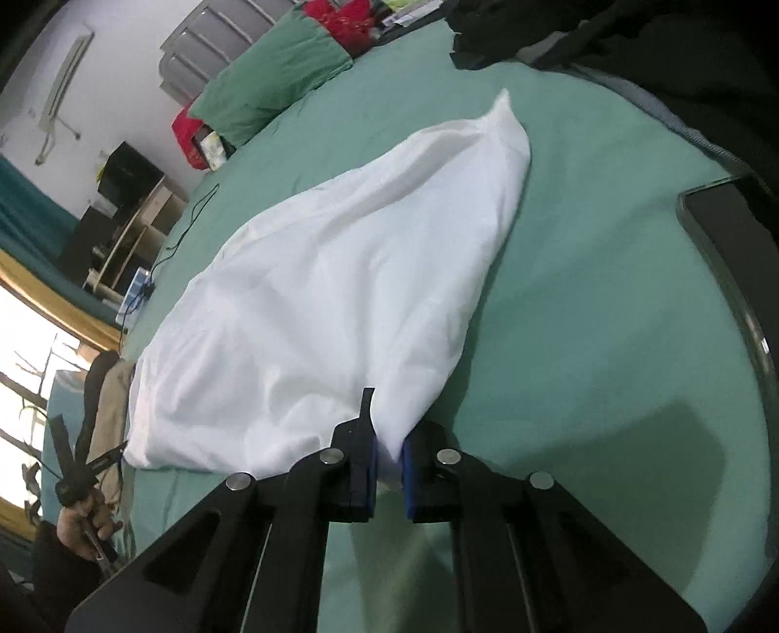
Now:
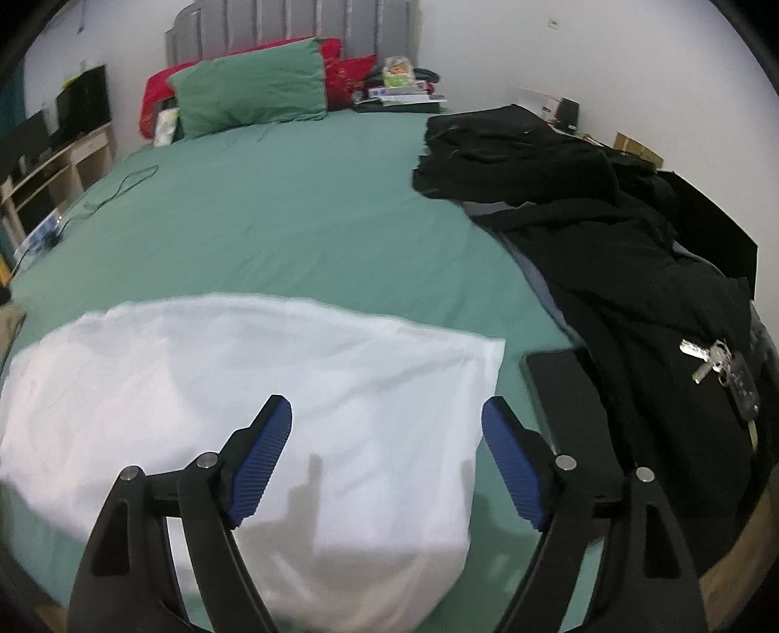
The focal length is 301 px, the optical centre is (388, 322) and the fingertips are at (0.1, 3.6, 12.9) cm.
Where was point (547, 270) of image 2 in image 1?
[648, 81]
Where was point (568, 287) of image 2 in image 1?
[689, 94]
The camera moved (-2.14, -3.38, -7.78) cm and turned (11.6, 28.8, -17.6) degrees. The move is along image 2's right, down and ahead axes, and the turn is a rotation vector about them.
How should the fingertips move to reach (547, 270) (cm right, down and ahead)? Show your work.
Match in image 1: (648, 81)
Lens distortion: too large to triangulate
Depth by eye ≈ 28.2 cm
Right of the camera ≈ 16.8 cm
Down from the camera ≈ -5.5 cm
Offset = (right, down, depth) - fingertips = (16.8, -5.5, 28.2) - (0.1, 3.6, 12.9) = (16.7, -9.1, 15.3) cm
Is that point where the fingertips would close? no
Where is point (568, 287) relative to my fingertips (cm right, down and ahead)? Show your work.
Match in image 1: (689, 94)
Lens distortion: too large to triangulate
Depth by eye ≈ 26.0 cm
Right of the camera ≈ 18.1 cm
Down from the camera ≈ -3.5 cm
Offset = (right, down, depth) - fingertips = (18.1, -3.5, 26.0) - (0.1, 3.6, 12.9) = (18.0, -7.1, 13.1) cm
Is that point where the fingertips would close? no
